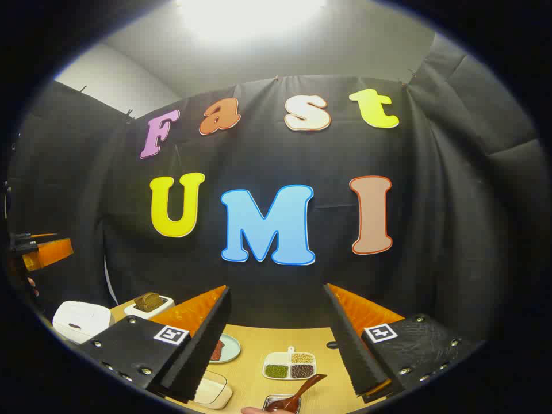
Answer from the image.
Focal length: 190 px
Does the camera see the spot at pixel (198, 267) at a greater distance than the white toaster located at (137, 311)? Yep.
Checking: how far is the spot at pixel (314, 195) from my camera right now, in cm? 61.5 cm.
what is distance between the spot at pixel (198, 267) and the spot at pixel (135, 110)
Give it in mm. 1661 mm.
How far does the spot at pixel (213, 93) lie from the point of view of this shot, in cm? 79.2 cm.
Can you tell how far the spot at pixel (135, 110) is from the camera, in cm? 108.0 cm.
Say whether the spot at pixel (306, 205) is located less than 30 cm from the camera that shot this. Nope.
